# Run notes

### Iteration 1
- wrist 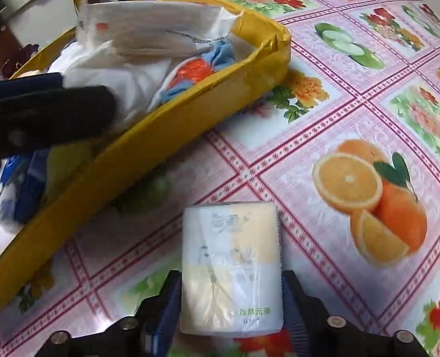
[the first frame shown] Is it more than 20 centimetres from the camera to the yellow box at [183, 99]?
no

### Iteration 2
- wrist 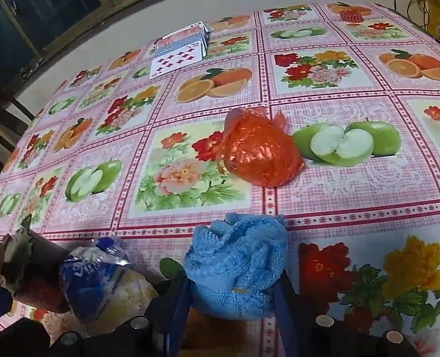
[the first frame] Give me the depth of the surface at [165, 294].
9.0 centimetres
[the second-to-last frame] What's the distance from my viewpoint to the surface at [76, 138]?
6.8 centimetres
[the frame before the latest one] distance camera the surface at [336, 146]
15.4 centimetres
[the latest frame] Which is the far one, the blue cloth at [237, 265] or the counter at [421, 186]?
the counter
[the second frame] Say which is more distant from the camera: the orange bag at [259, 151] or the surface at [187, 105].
the surface at [187, 105]
